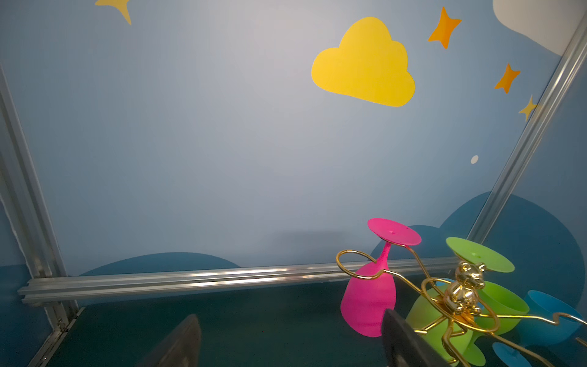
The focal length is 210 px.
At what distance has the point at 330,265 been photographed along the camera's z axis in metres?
0.58

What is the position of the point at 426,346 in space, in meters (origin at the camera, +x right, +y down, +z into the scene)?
(0.047, 0.046, 0.071)

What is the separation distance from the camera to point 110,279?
0.43 m

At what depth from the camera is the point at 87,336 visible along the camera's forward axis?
387 mm

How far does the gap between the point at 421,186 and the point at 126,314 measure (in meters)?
0.79

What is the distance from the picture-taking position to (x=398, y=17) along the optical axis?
0.40m

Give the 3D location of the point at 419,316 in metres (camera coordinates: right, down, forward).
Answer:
(0.203, 0.161, 0.320)

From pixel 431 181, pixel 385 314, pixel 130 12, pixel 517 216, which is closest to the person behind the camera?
pixel 385 314

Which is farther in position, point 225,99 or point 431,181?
point 431,181

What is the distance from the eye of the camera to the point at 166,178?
0.41 metres

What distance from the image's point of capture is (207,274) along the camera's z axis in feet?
1.58

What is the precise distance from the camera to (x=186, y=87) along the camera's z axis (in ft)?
1.19

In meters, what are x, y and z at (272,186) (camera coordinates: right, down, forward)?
(-0.040, -0.037, 0.477)

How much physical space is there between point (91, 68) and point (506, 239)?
1119 mm

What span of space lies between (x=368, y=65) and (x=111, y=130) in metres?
0.50

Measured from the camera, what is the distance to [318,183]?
50.6 cm

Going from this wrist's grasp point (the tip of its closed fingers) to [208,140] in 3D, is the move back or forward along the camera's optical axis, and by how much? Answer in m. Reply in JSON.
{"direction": "forward", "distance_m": 0.311}

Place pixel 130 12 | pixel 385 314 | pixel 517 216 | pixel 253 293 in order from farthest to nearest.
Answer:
pixel 517 216 → pixel 253 293 → pixel 130 12 → pixel 385 314

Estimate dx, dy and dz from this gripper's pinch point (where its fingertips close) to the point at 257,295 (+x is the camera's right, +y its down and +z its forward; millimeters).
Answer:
(-80, 168, 440)

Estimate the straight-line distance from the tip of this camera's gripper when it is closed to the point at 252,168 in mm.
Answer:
384

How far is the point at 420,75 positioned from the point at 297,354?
2.038ft

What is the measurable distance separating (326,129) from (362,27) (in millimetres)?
181

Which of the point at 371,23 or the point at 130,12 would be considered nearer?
the point at 130,12

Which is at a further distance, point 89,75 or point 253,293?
point 253,293

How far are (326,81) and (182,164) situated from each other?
32.8 cm

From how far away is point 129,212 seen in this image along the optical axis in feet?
1.38

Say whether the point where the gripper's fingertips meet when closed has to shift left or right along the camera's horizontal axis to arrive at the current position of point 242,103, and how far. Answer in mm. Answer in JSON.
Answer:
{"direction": "left", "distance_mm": 89}
